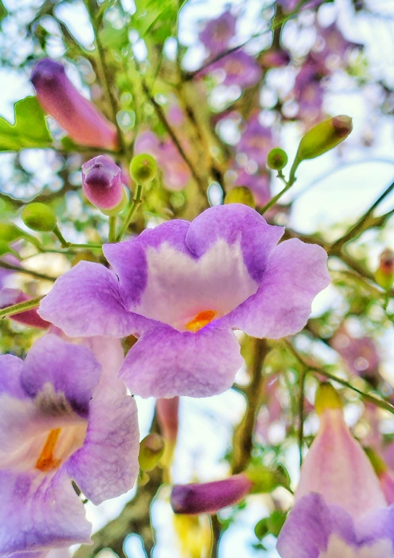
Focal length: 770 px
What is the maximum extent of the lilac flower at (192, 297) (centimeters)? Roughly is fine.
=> 5cm
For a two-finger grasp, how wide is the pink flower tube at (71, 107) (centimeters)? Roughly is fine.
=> 1cm
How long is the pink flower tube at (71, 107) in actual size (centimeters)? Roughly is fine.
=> 3cm
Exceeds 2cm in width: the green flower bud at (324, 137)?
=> Nope
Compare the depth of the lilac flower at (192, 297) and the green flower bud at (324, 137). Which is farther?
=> The green flower bud
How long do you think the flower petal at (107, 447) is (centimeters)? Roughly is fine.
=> 2cm
